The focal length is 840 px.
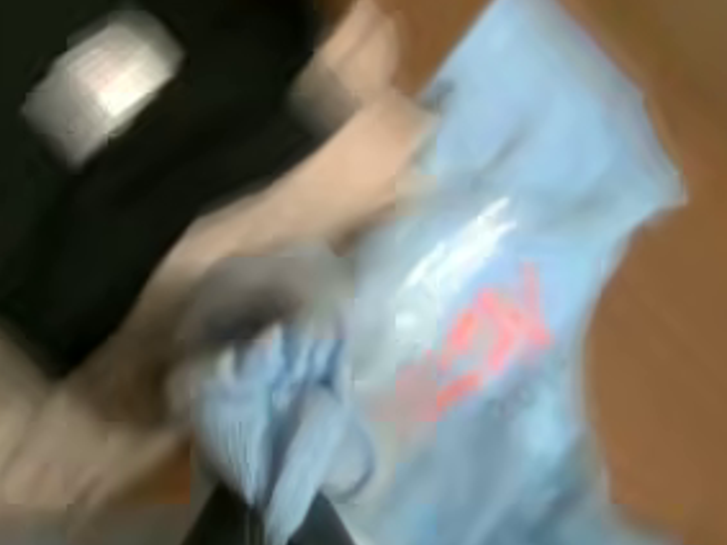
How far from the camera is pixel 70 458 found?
1.057ft

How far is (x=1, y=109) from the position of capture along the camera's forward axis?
0.36m

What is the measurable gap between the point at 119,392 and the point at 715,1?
45.0 cm

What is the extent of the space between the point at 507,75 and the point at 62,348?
357mm

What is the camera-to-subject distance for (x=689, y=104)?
0.61m

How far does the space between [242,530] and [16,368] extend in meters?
0.27

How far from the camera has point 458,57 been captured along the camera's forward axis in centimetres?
54.5

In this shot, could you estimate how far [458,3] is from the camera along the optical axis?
1.845ft

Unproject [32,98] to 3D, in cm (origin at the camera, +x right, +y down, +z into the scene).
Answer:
(-15.3, -8.0, 36.8)

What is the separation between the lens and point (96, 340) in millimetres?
320

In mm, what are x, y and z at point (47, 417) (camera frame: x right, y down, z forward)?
(-123, 56, 316)

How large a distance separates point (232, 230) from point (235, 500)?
0.22 m

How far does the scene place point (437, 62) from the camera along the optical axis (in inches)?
21.30

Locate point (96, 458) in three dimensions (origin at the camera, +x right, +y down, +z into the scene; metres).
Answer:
(-0.107, 0.074, 0.327)

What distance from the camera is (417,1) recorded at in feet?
1.79

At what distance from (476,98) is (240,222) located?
10.99 inches

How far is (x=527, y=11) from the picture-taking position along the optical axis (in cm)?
58.5
